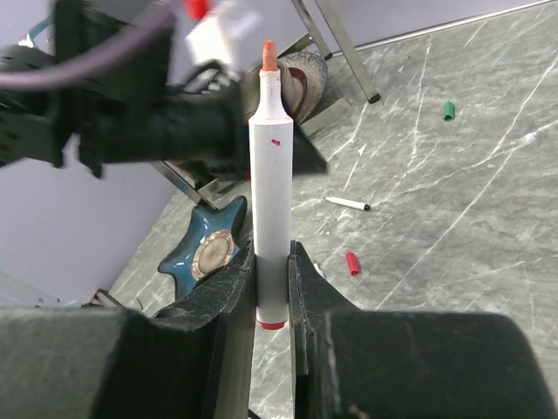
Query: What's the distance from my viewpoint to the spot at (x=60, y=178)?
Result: Approx. 0.726 m
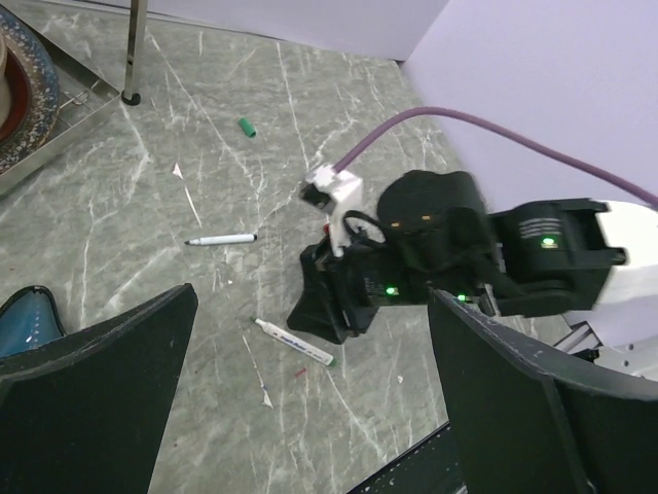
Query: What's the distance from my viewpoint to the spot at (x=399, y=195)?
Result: Approx. 0.291 m
